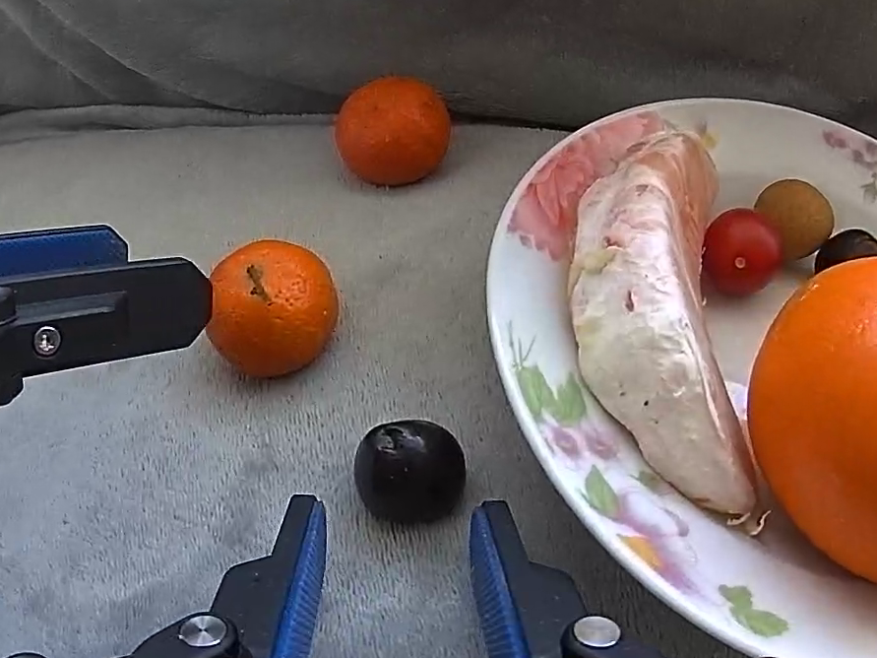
To end up at the flowered plate at 870,653, does the brownish round fruit at 793,220 have to move farther from the camera or closer to it?
=> closer
Give the horizontal direction the peeled pomelo segment has to move in to be centred in the image.
=> left
The flowered plate at 870,653 is where the dark plum has to end up. Which way does it move, left or right?
=> right
Would the brownish round fruit at 793,220 have to shift to the right or to the left to be centred horizontally in the shot?
=> left
Which horizontal direction does the cherry tomato at 742,251 take toward the dark plum in this image, right or left?
=> left
From where the camera sits, is the dark plum farther or closer than the flowered plate at 870,653?
=> farther
Ignoring left and right, is the cherry tomato at 742,251 up or down from the flowered plate at 870,653 in the picture?
=> up
Please say whether the dark plum is too wide for gripper fingers that open to 1 centimeter.
=> yes
